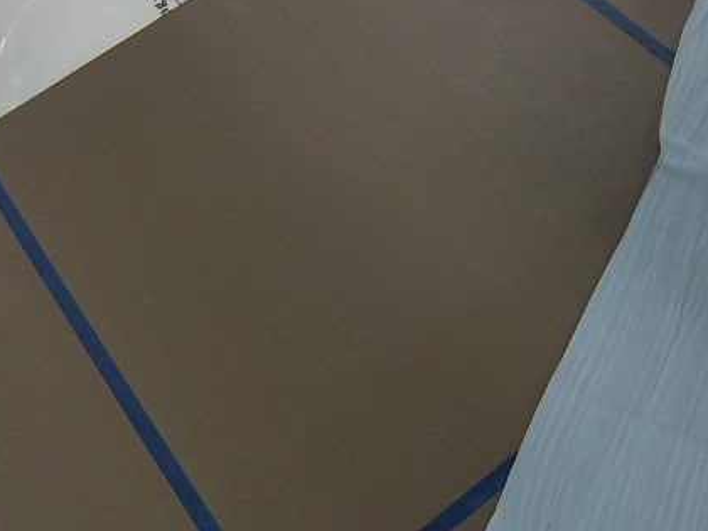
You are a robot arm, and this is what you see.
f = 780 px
Is the spot at (525, 208) nearer to the camera than the spot at (152, 26), or the other way round?
spot at (525, 208)

From where this photo was taken, how far away is the spot at (278, 383) in mm? Leave out the unit.
444

Depth estimate for the spot at (442, 417), please. I need it in mm. Leave out the unit.
427

